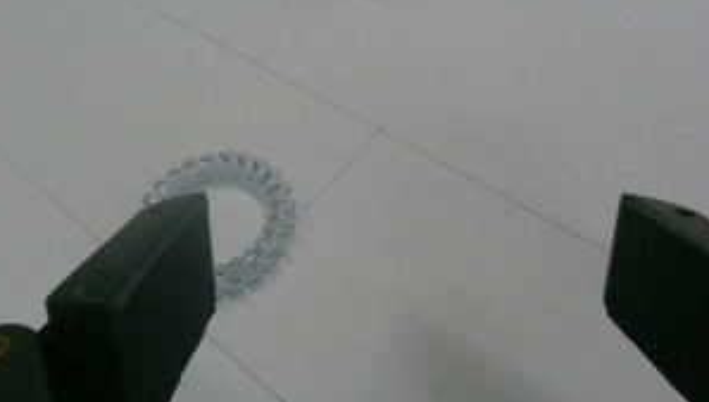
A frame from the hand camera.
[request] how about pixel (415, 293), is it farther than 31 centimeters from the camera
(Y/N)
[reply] N
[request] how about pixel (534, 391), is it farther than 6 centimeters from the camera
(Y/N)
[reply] Y
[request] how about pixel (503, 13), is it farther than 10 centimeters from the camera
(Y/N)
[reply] Y
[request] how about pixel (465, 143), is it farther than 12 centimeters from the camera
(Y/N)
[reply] Y
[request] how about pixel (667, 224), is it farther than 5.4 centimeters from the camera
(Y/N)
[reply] Y
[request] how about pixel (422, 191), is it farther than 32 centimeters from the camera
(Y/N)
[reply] N
